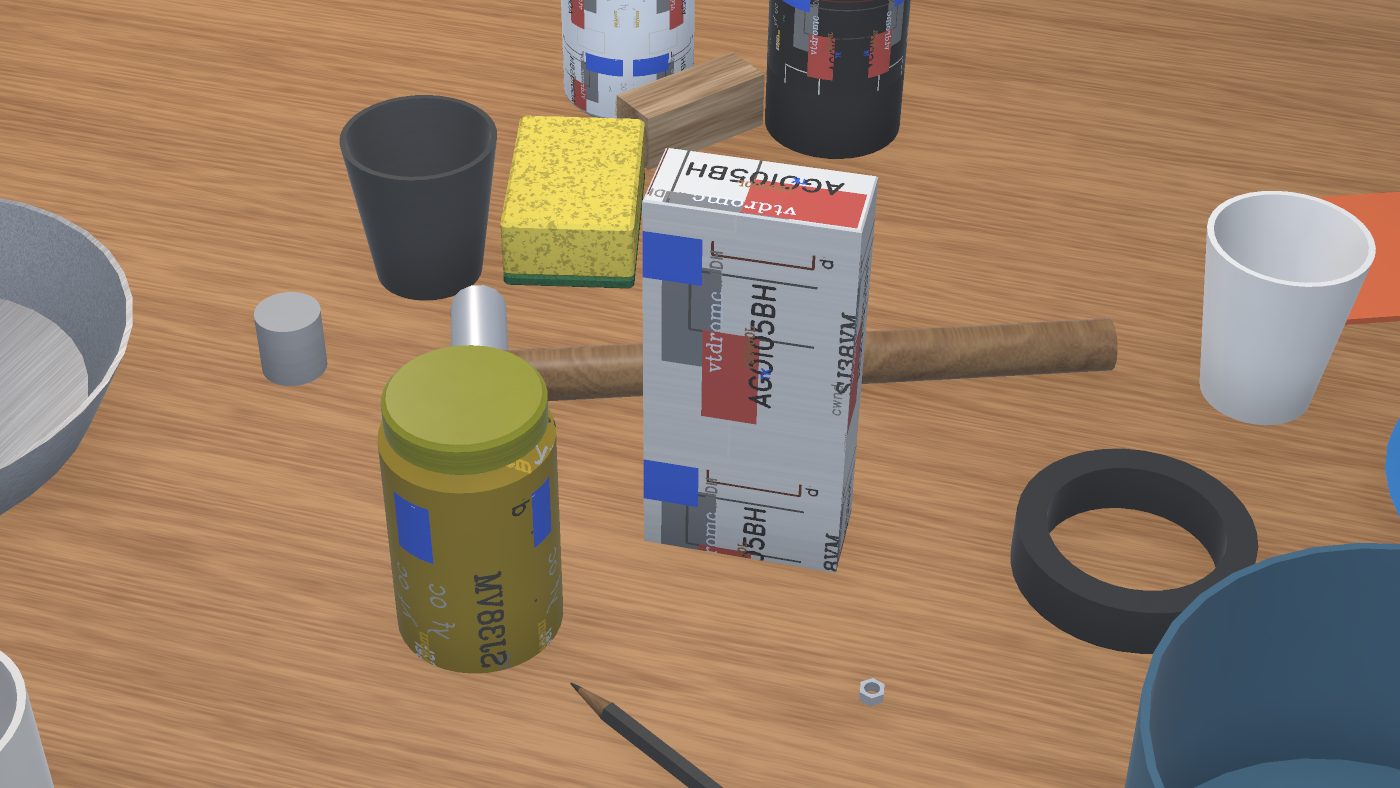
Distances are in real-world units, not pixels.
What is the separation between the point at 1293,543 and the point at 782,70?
0.387m

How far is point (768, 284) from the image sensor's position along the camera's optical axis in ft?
2.668

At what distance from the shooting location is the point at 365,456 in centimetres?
95.8

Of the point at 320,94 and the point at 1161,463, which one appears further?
the point at 320,94

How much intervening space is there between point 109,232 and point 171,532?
0.779 ft

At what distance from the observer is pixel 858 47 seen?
1.108 metres

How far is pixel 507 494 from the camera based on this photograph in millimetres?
792

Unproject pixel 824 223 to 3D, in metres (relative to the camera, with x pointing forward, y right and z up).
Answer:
(0.791, 0.047, 0.064)

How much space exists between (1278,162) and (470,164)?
45.6cm

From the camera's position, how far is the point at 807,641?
872 millimetres

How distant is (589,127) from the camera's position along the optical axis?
1.103m

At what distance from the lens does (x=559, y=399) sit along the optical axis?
982 millimetres

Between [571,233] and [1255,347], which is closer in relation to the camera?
[1255,347]

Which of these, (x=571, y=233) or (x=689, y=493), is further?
(x=571, y=233)

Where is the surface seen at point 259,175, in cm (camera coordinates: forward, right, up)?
(113.2, -23.8, 11.8)

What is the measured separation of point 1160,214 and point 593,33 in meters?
0.320

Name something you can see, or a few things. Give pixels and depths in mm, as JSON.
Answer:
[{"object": "box", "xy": [753, 354], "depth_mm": 837}]

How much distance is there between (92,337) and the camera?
0.998m
